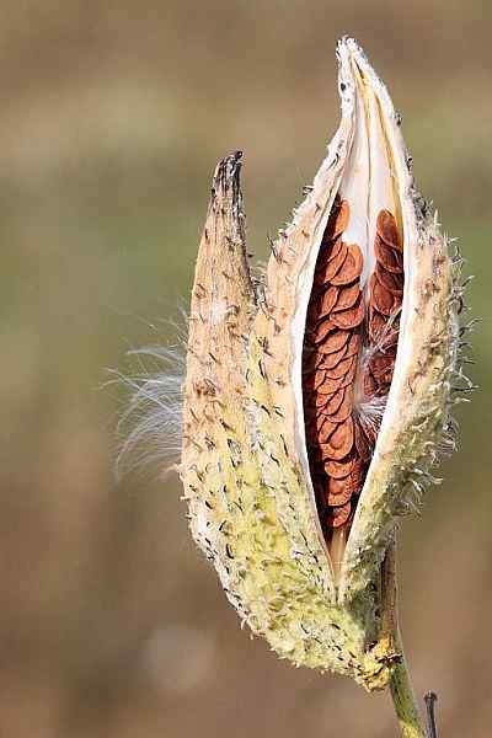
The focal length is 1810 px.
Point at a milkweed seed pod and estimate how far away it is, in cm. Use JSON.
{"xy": [322, 392], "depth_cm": 29.2}
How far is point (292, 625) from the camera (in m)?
0.298
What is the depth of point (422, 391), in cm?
28.1
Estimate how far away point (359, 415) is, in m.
0.292
